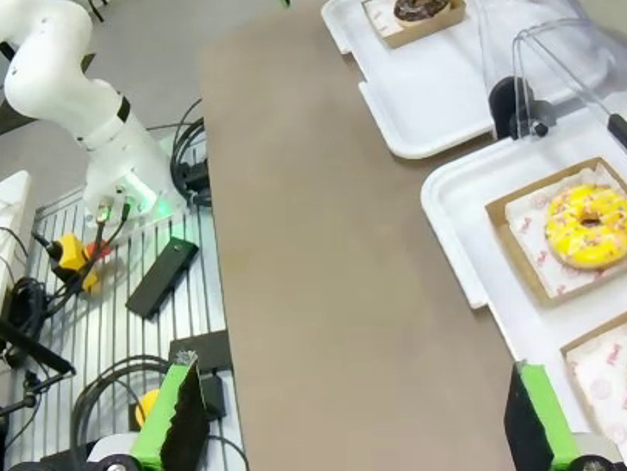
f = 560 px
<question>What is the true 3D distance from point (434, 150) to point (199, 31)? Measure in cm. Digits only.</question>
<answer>259.0</answer>
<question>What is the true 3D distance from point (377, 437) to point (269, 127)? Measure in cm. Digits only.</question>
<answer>49.4</answer>
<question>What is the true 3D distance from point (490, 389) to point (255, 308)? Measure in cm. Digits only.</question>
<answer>28.0</answer>
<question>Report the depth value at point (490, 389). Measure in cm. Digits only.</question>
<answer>47.9</answer>
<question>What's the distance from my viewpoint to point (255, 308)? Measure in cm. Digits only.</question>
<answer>63.3</answer>
